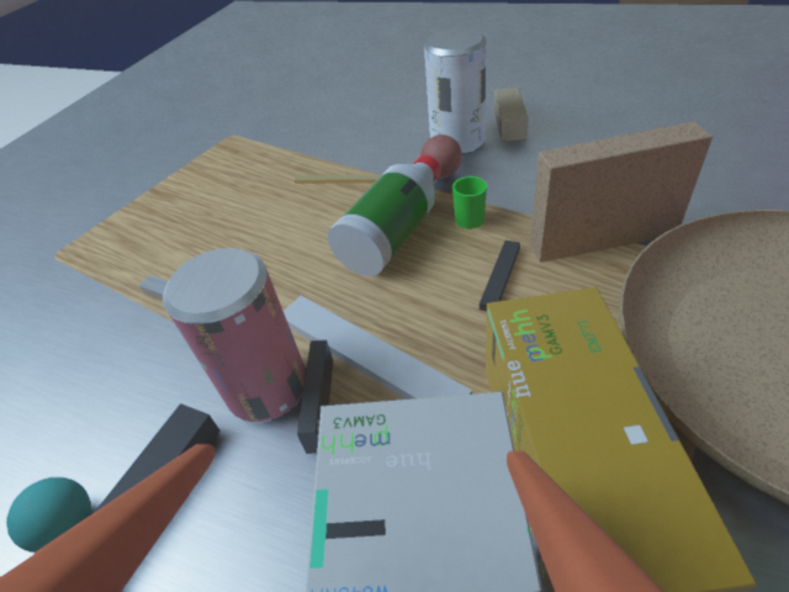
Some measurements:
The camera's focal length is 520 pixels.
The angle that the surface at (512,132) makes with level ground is 90°.
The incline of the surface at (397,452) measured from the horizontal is 0°.
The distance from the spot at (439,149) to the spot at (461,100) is 0.063 meters.
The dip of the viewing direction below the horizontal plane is 46°.
